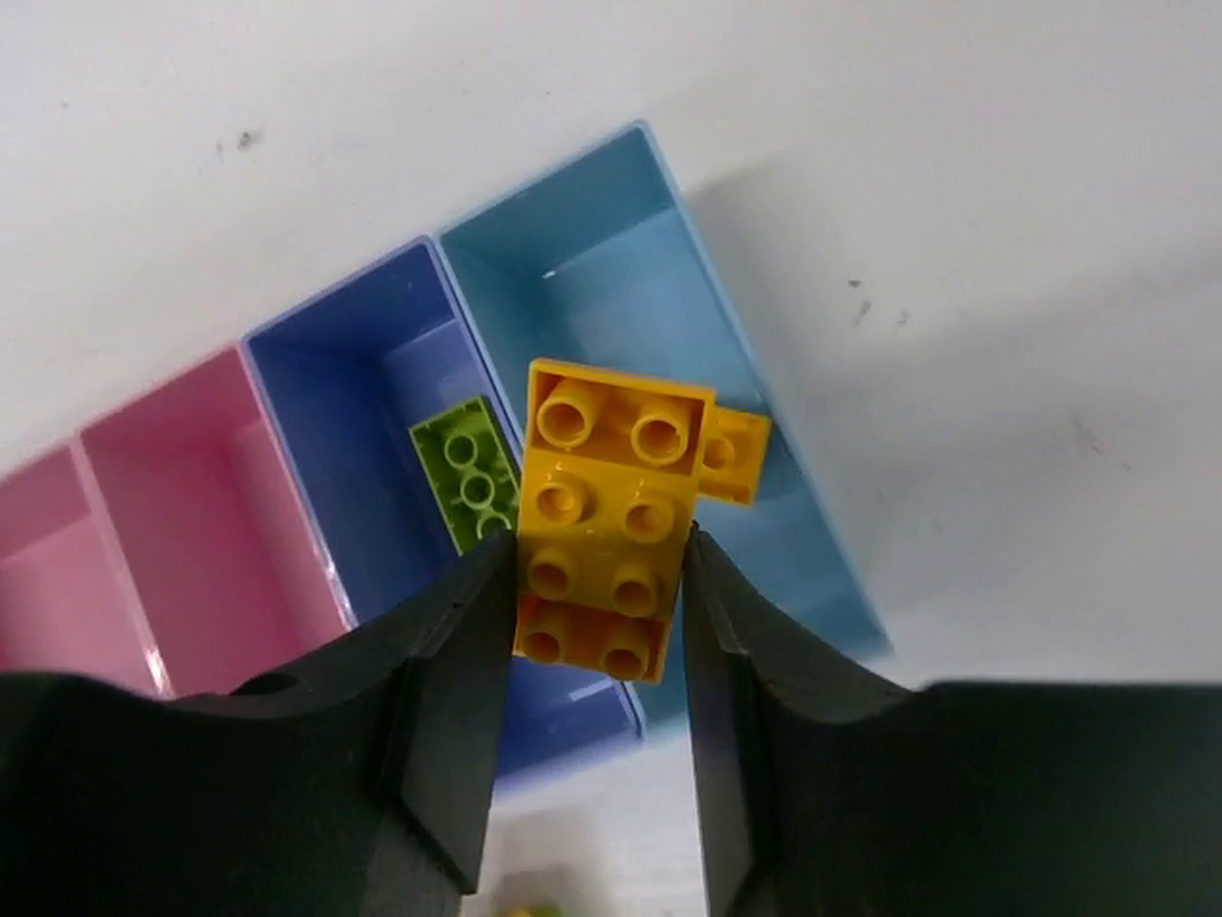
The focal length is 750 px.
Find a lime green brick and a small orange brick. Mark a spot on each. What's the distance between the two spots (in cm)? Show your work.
Lime green brick: at (466, 478), depth ≈ 27.4 cm
Small orange brick: at (739, 453), depth ≈ 25.5 cm
Difference in the image plane ≈ 9.7 cm
Depth difference = 27.4 − 25.5 = 1.9 cm
Distance = √(difference in the image plane² + depth difference²) = √(9.7² + 1.9²) = 9.9 cm
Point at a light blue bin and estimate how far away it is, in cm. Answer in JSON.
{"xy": [631, 270], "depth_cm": 28.7}
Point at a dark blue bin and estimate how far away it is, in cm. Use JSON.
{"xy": [346, 383], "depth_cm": 28.6}
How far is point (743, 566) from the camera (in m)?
0.277
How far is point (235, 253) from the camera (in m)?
0.327
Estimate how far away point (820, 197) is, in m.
0.276
